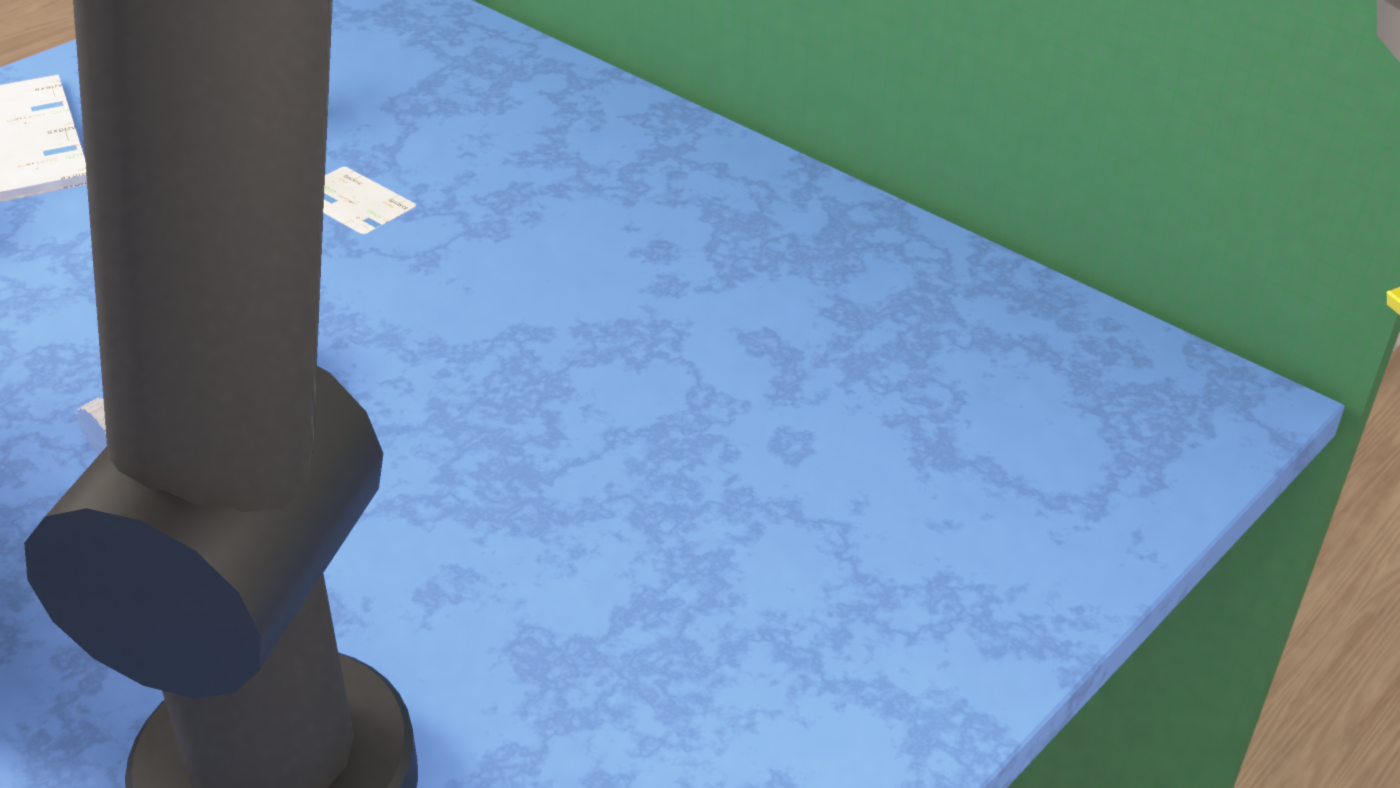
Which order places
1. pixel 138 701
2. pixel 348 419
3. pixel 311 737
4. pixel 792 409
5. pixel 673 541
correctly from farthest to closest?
pixel 792 409 > pixel 673 541 > pixel 138 701 > pixel 311 737 > pixel 348 419

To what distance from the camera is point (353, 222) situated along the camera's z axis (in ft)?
4.028

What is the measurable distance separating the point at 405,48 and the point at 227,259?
93.0cm

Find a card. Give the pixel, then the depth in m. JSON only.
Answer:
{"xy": [361, 201], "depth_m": 1.251}

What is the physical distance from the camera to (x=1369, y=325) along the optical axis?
1.049 metres

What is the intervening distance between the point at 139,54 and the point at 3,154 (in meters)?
0.865

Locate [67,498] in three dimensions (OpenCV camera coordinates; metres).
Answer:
(-0.252, 0.042, 0.644)

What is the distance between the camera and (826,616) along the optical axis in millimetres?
924

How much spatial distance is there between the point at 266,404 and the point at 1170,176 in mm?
701

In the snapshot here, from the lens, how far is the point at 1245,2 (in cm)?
100.3

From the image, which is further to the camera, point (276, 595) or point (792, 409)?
point (792, 409)

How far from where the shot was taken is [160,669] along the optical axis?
26.86 inches

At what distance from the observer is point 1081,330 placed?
3.735ft

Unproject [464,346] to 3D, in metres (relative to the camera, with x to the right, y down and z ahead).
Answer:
(-0.162, -0.033, 1.113)

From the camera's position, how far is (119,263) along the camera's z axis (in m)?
0.568

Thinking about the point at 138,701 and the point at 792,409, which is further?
the point at 792,409

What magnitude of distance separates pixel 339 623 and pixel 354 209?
0.430 metres

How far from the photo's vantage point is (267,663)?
2.336ft
